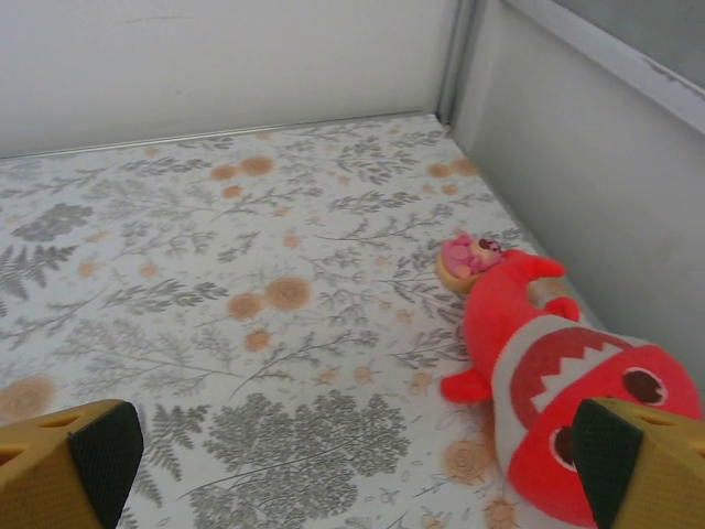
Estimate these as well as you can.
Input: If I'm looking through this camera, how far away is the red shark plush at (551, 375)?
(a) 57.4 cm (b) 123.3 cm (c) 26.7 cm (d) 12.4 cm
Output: (c) 26.7 cm
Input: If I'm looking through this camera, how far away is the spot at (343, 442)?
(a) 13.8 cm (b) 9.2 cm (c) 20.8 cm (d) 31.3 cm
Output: (d) 31.3 cm
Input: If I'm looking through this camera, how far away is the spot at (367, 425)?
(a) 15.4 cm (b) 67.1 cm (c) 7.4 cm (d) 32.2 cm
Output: (d) 32.2 cm
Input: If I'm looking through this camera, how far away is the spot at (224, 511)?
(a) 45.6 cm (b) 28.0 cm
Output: (b) 28.0 cm
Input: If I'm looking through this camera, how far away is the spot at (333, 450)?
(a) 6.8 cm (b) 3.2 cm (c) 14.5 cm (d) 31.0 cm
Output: (d) 31.0 cm
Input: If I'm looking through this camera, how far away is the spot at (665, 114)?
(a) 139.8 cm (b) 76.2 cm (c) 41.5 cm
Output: (c) 41.5 cm
